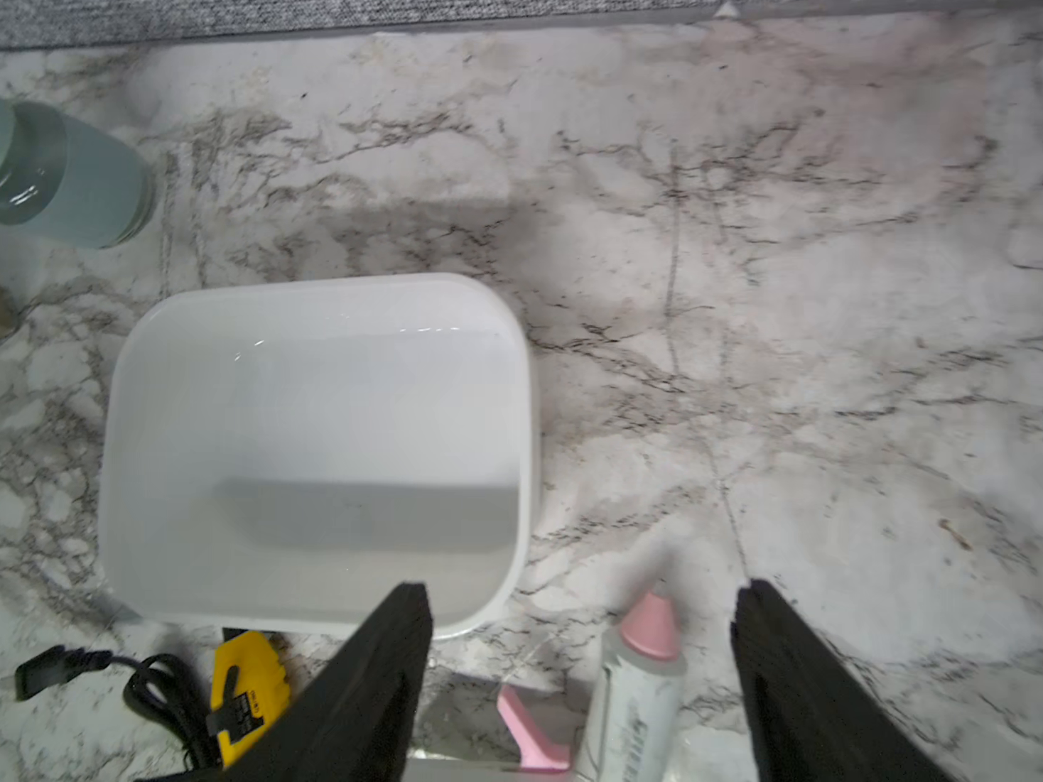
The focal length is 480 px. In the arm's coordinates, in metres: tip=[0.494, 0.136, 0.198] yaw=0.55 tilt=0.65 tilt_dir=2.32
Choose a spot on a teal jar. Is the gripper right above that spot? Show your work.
Teal jar: at (52, 176)
Spot straight below the gripper: (633, 497)
Offset right in the image ≈ -0.361 m
Offset up in the image ≈ 0.182 m
Image right, in the arm's axes = (cos(yaw), sin(yaw)) = (cos(0.55), sin(0.55)) = (0.853, 0.523)
Image up, in the arm's axes = (-sin(yaw), cos(yaw)) = (-0.523, 0.853)
Move = offset right × image right + offset up × image up = -0.361 × (0.853, 0.523) + 0.182 × (-0.523, 0.853) = (-0.403, -0.034) m
New position = tip + move = (0.494, 0.136) + (-0.403, -0.034) = (0.091, 0.102) m
Distance to move = √((-0.403)² + (-0.034)²) = 0.404 m
Lined up (within 0.02 m)? 0.404 ≥ 0.02, so no
